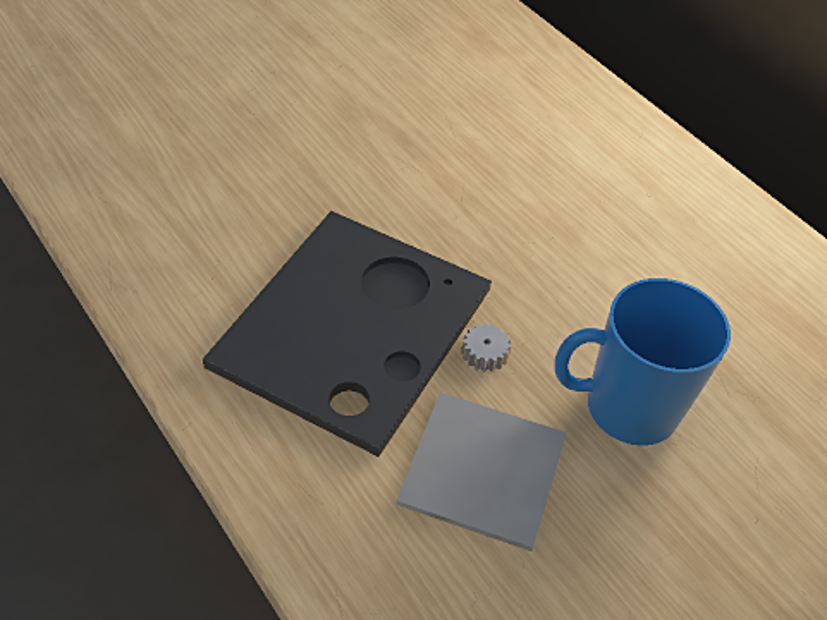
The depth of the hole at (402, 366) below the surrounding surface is 0.6 cm.
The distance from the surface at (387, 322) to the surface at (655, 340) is 19.8 cm.
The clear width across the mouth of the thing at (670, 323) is 7.4 cm.
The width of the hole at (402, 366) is 2.7 cm.
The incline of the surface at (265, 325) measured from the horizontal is 0 degrees.
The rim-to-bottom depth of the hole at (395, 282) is 0.7 cm.
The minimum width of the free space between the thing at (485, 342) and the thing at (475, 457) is 3.3 cm.
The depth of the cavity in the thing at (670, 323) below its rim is 9.5 cm.
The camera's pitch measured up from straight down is 39 degrees.
